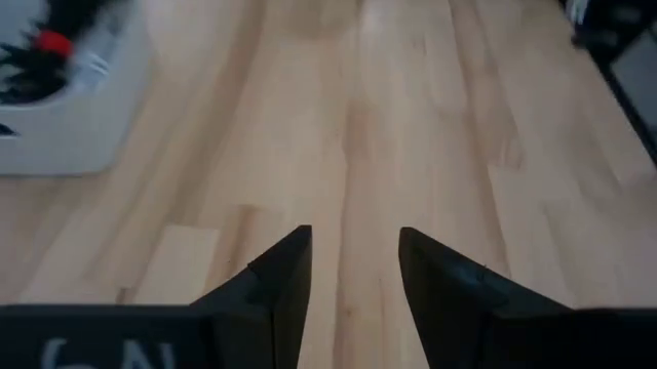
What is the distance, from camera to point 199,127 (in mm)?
315

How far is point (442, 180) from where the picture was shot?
318 mm

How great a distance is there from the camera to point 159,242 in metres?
0.25

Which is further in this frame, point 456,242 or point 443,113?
point 443,113

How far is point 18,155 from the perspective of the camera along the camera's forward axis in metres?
0.24

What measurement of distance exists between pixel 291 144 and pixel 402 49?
0.22 metres

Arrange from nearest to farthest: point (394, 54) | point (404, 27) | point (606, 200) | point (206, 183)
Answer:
point (206, 183), point (606, 200), point (394, 54), point (404, 27)

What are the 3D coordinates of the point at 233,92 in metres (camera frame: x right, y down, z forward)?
(-0.102, -0.099, 0.346)

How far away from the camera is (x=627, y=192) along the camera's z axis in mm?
341

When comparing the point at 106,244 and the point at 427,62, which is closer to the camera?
the point at 106,244

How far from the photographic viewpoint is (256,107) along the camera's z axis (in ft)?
1.11

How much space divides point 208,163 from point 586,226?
1.164 feet

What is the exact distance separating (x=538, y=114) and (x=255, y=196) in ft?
1.12

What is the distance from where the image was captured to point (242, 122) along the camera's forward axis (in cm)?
32.5

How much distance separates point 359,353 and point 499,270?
0.450ft

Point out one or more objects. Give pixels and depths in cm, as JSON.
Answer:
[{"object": "bin", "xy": [62, 138], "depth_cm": 23.8}]

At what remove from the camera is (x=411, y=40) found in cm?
44.2

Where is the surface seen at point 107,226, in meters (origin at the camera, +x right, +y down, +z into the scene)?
(-0.170, 0.029, 0.250)
